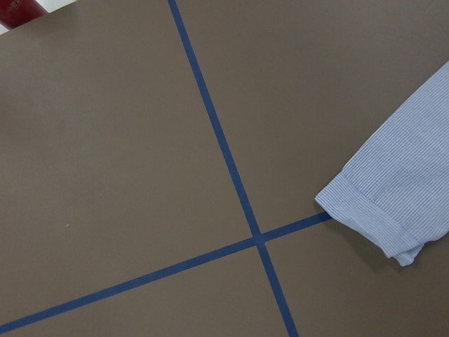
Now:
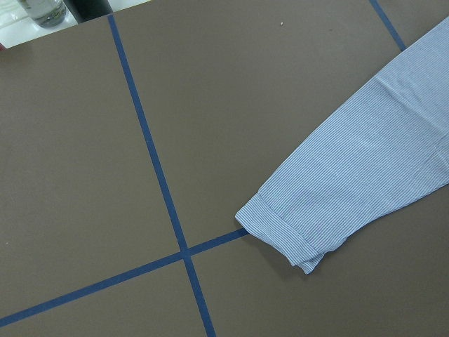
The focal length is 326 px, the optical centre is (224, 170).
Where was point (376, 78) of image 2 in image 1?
out of view
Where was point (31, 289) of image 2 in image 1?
[96, 273]
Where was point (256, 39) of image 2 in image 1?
out of view
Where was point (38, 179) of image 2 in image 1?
[95, 156]
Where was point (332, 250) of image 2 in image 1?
[435, 239]
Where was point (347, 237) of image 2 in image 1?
out of view
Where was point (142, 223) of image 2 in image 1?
[209, 205]
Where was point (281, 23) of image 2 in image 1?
out of view
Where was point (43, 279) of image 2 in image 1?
[108, 263]
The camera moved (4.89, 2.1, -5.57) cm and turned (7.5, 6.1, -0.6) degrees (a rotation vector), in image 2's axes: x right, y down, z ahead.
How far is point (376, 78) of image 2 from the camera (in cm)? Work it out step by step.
Match in image 1: out of view, so can't triangulate
Depth by eye ≈ 47.1 cm
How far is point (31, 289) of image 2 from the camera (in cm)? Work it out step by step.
Match in image 1: (96, 273)
Lens distortion: small
With the camera's turn undone = (96, 273) rotated by (-7.5, -6.1, 0.6) degrees = (44, 327)
Disparity in y = 327 - 289 = 38 px
Pixels from centre = 327 - 170 = 157 px
Depth = (focal length * move down - pixels from centre * move ahead) / disparity = (326 * 2.1 - 157 * (-5.57)) / 38 = (684.6 - (-874.49)) / 38 = 1559.09 / 38 = 41.0 cm
